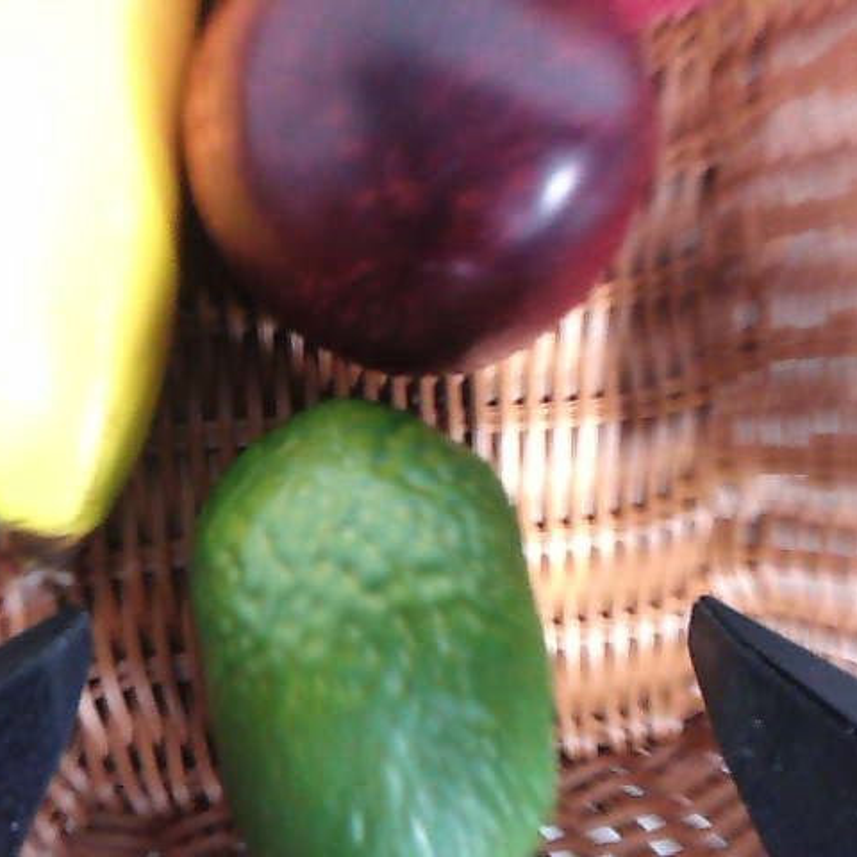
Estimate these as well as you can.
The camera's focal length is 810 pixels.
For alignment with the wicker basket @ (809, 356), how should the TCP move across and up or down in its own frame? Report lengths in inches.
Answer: To center the wicker basket @ (809, 356) on the tool axis, the gripper moves 2.8 in to the right and 1.3 in up.
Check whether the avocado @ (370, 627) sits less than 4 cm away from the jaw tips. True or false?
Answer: true
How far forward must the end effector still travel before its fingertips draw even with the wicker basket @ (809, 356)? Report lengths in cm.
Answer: That'd be 3.2 cm.
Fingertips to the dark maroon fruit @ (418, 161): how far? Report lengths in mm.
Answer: approx 67 mm
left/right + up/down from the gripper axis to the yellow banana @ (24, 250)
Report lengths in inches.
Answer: Go 2.0 in to the left and 2.2 in up.
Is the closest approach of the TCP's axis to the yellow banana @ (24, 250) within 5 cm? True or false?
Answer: false
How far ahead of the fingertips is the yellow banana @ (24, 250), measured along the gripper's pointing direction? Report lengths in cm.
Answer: Around 0.7 cm to go.
